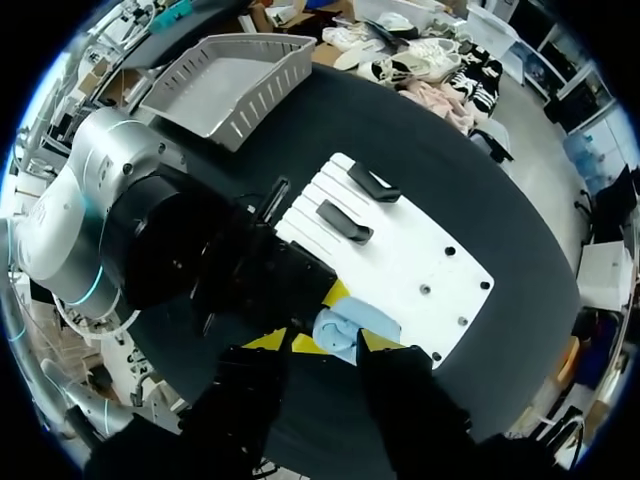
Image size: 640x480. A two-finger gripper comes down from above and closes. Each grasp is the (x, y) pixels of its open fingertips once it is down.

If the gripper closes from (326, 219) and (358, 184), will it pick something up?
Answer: No

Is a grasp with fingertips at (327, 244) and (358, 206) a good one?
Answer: Yes

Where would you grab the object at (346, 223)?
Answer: [[332, 239], [354, 211]]

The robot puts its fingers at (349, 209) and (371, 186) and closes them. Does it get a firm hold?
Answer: No

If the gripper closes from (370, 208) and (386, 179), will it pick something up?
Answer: Yes

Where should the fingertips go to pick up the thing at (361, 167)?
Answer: [[361, 200], [381, 177]]

